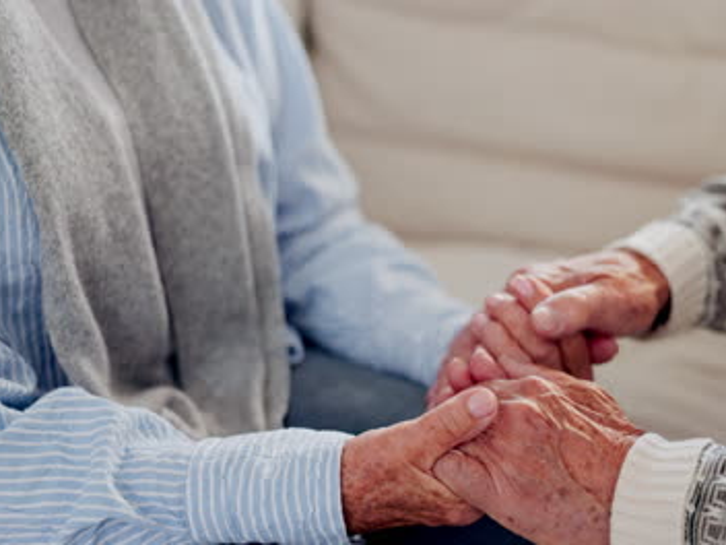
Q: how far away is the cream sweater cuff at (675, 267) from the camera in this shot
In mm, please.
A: 1322
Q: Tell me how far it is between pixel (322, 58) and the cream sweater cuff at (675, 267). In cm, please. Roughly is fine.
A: 55
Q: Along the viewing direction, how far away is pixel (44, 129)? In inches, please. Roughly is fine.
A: 43
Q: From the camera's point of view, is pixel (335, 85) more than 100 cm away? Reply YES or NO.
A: YES
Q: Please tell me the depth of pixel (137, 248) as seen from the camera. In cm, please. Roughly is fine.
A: 117
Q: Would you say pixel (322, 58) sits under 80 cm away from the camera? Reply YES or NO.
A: NO
